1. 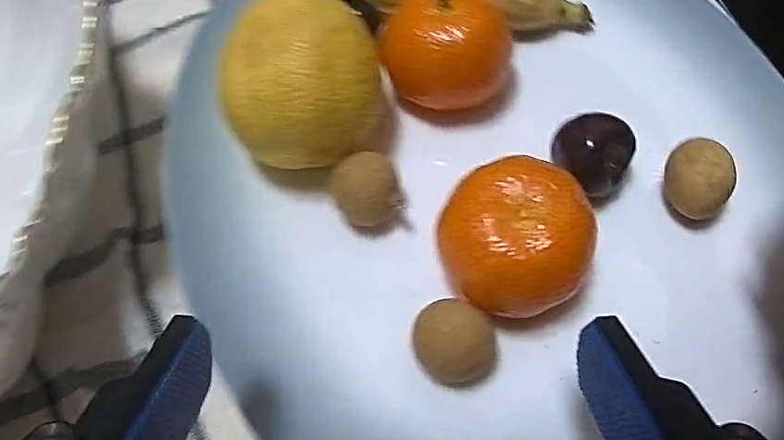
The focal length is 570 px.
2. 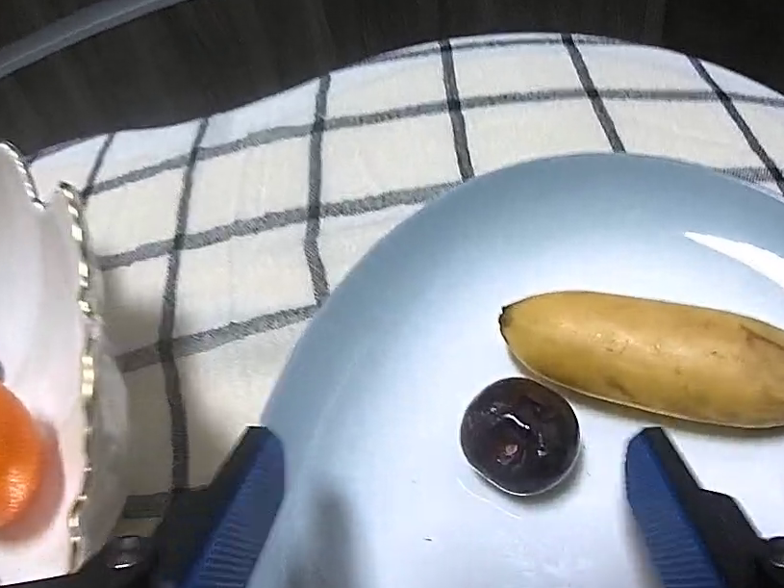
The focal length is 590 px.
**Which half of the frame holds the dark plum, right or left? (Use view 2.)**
Right.

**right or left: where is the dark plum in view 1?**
Right.

